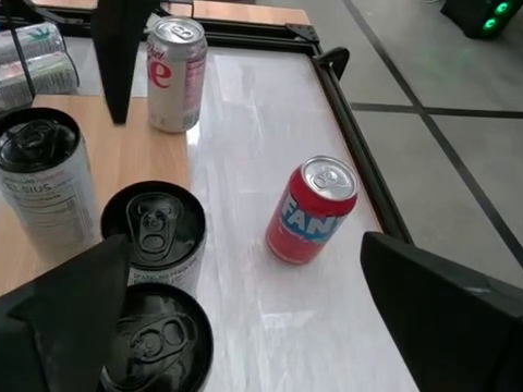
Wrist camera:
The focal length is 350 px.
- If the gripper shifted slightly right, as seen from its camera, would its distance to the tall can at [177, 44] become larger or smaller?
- larger
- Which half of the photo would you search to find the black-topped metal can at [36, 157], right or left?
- left
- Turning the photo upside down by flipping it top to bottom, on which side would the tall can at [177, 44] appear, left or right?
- left
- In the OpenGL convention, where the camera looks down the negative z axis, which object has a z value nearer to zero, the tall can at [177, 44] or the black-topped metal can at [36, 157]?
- the black-topped metal can
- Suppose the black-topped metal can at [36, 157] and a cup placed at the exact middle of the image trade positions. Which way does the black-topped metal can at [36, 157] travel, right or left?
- right
